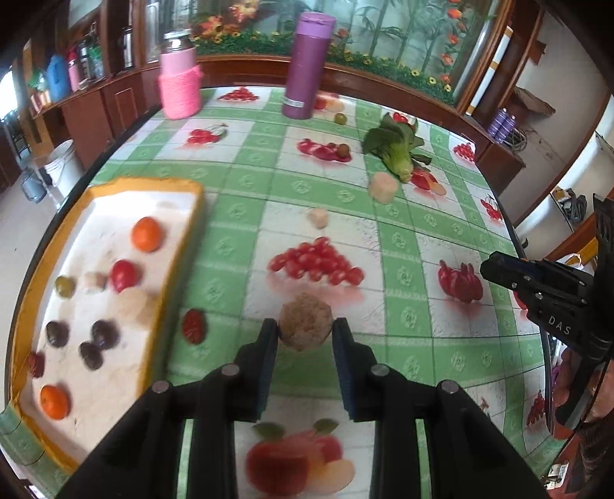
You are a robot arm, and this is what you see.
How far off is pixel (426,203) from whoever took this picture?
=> around 32.6 centimeters
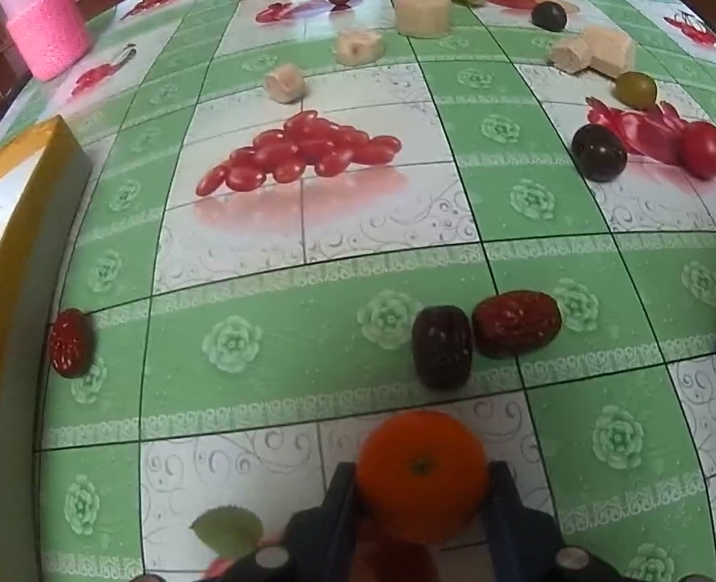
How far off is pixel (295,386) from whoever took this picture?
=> around 14.0 centimeters
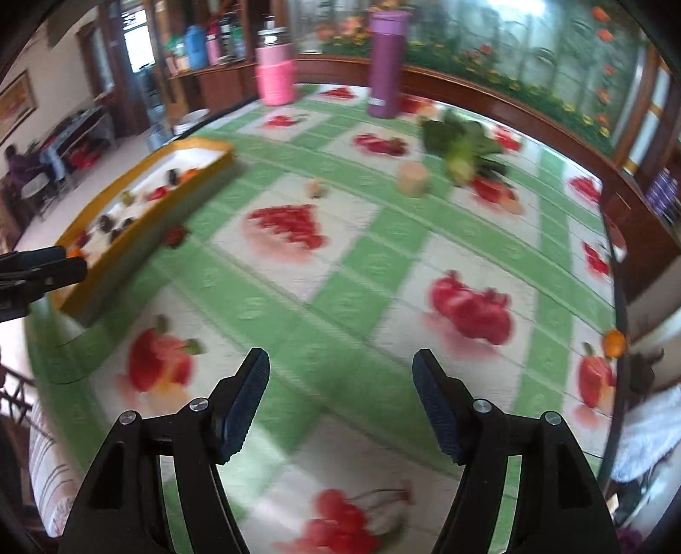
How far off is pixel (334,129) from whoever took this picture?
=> around 39.3 centimeters
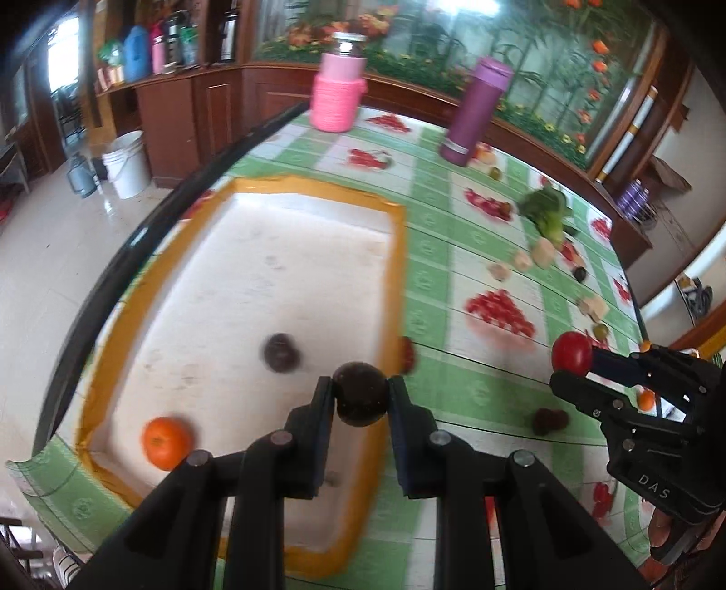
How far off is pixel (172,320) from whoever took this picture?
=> around 18.8 centimeters
